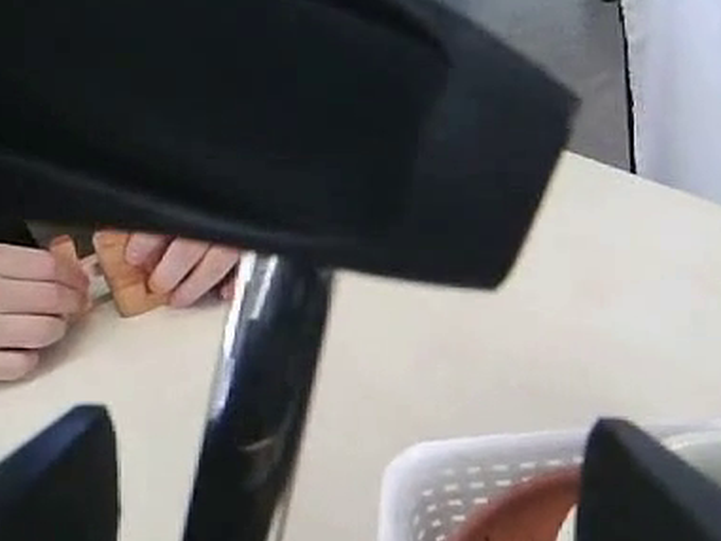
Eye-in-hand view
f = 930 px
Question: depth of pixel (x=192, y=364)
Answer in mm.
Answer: About 584 mm.

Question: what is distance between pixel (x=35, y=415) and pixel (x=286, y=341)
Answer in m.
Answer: About 0.503 m.

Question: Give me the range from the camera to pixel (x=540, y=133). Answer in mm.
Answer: About 94 mm.

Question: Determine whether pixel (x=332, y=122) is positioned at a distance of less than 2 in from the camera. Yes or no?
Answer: No.

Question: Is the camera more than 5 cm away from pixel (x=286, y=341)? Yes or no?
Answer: Yes.

